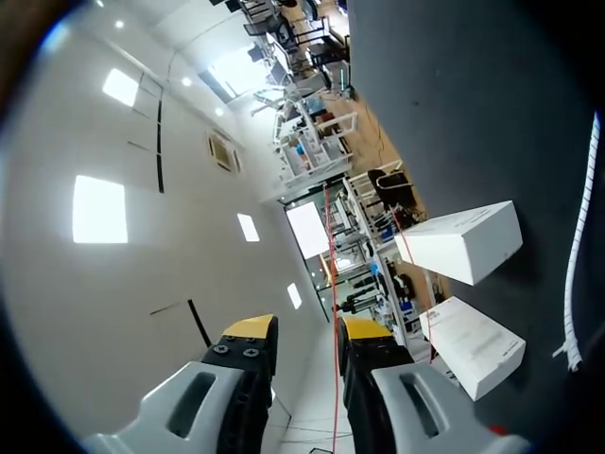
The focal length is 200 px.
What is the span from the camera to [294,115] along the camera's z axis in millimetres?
4828

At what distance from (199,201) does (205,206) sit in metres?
0.124

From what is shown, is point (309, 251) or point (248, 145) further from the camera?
point (248, 145)

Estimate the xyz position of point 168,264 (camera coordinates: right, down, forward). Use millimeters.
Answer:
(-1420, 335, 1661)

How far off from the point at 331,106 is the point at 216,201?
3.096 m

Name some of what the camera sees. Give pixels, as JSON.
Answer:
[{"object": "red tape", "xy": [335, 312]}]

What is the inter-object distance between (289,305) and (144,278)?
11.012 feet

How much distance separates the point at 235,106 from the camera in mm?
4847

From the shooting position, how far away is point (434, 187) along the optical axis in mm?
349

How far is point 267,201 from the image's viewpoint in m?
5.109

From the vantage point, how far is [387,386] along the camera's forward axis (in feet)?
0.172

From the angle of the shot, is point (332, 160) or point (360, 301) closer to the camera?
point (360, 301)

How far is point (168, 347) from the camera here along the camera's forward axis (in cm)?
120.3

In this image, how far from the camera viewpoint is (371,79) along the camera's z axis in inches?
14.19

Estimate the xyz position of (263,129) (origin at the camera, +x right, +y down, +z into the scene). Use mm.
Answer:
(-1199, -2770, 4800)

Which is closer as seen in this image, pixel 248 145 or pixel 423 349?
pixel 423 349

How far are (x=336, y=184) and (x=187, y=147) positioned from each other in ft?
13.548

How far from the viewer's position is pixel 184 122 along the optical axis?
2.598 metres
